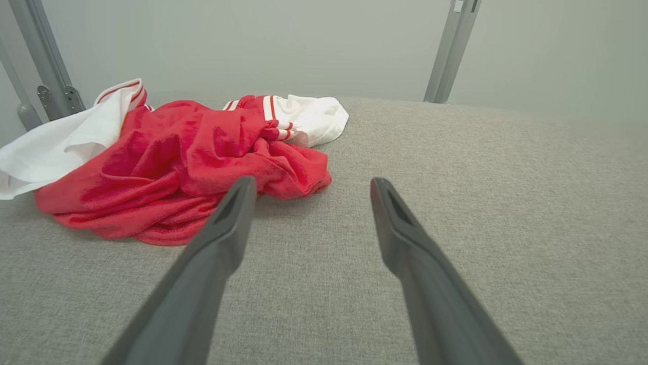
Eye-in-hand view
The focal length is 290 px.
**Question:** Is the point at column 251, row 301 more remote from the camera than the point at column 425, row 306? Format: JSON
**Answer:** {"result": true}

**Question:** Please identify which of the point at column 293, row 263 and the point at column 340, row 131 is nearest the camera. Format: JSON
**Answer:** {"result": "point at column 293, row 263"}

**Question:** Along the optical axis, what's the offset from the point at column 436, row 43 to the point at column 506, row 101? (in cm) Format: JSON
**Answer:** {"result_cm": 10.9}

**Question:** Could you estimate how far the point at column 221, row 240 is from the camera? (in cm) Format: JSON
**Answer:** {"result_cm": 8.0}

